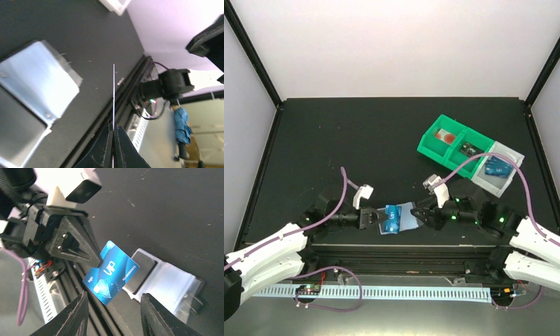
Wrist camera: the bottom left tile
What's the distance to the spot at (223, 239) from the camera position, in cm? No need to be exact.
26
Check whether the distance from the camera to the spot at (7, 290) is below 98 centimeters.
Yep
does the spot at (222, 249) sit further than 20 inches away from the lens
Nope
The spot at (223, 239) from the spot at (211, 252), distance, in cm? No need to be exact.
3
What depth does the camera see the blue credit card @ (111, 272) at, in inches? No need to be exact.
7
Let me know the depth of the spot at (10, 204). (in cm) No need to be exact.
24
